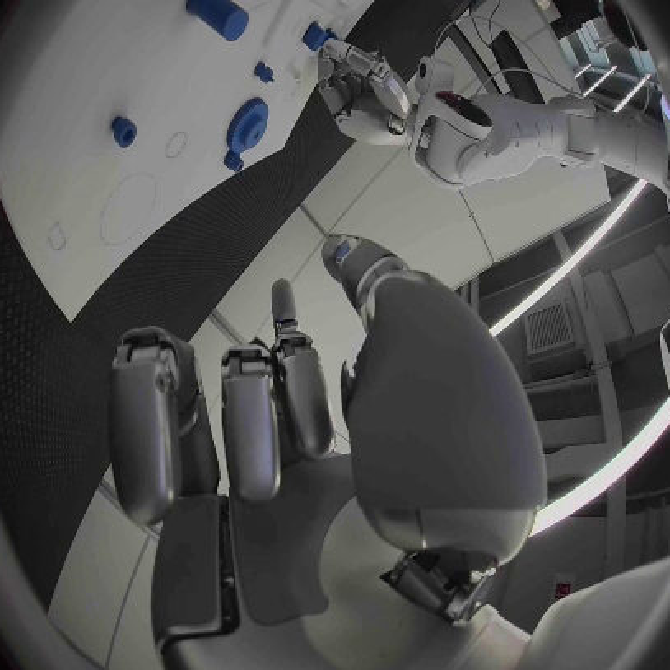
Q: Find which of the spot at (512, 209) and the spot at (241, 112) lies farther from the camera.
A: spot at (512, 209)
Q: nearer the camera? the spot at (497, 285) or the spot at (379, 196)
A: spot at (379, 196)
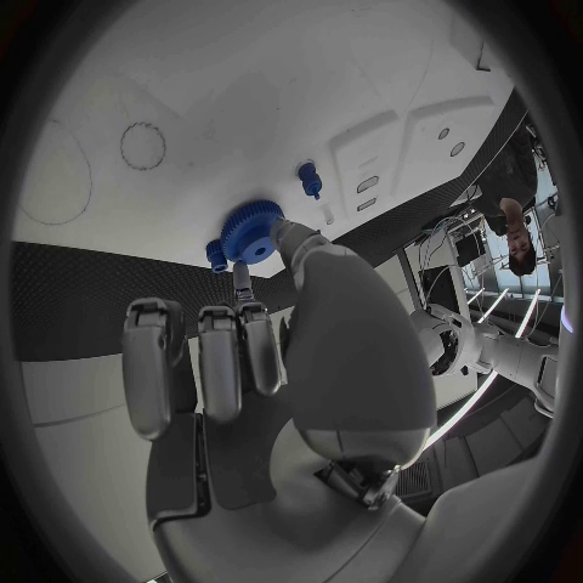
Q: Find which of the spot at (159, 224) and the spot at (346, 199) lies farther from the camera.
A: spot at (346, 199)
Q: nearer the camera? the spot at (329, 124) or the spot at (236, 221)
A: spot at (329, 124)
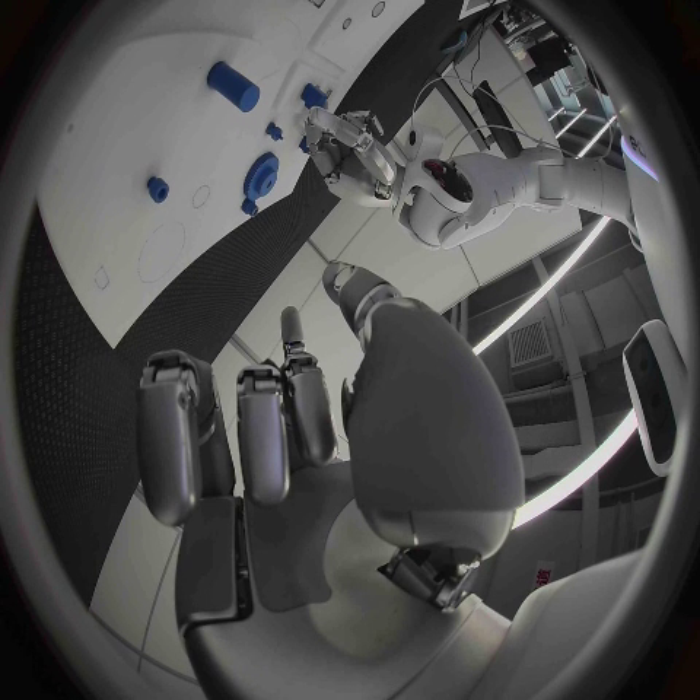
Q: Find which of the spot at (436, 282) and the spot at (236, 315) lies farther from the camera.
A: spot at (436, 282)
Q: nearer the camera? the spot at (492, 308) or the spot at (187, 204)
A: spot at (187, 204)
